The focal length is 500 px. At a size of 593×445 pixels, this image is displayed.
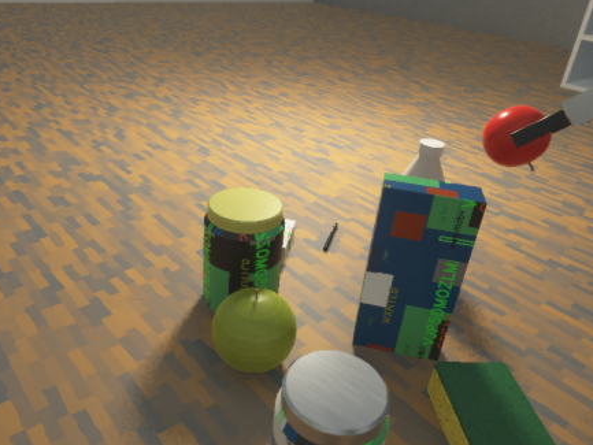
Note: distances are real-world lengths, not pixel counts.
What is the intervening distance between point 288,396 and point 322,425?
0.025 m

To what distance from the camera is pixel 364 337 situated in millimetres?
525

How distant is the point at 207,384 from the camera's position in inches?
18.29

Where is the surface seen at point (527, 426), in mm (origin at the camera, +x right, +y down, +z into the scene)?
(189, 167, 415)

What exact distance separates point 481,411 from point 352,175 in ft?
1.856

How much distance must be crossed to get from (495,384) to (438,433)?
0.067 meters

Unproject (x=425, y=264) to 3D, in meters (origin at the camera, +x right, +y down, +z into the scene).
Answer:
(0.121, 0.040, 0.471)

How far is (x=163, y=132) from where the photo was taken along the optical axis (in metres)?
1.043

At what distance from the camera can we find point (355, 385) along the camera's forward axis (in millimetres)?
286

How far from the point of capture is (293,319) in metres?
0.473

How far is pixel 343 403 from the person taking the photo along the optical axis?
274 millimetres

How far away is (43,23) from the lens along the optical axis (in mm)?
2055

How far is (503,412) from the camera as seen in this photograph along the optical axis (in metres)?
0.425

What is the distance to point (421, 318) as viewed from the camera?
0.500 metres

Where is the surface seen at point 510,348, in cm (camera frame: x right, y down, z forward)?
(23.3, 13.8, 55.4)

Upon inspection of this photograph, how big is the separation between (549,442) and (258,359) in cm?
24.4

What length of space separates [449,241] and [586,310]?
296mm
